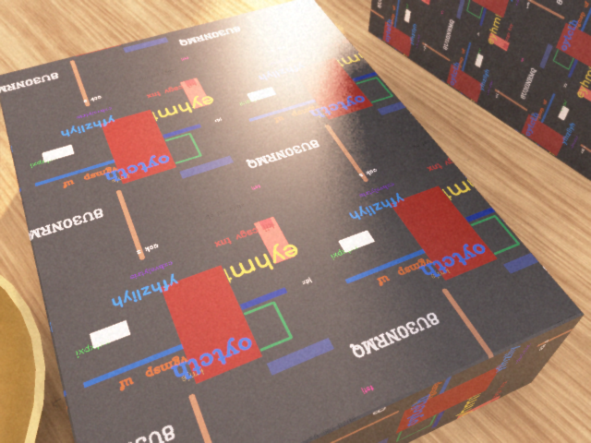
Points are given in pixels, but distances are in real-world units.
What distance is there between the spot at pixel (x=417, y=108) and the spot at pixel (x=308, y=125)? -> About 11.9 cm.
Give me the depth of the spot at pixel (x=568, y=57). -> That's 28.6 cm.
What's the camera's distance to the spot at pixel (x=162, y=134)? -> Approximately 25.1 cm.
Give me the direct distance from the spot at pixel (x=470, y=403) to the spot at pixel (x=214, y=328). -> Around 10.3 cm.
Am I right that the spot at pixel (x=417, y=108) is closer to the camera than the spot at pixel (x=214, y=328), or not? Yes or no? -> No
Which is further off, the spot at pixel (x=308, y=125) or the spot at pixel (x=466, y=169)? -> That would be the spot at pixel (x=466, y=169).
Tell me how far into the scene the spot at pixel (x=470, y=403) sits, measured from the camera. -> Its depth is about 22.3 cm.
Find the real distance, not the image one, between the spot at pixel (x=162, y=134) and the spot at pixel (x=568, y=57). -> Roughly 19.7 cm in a straight line.
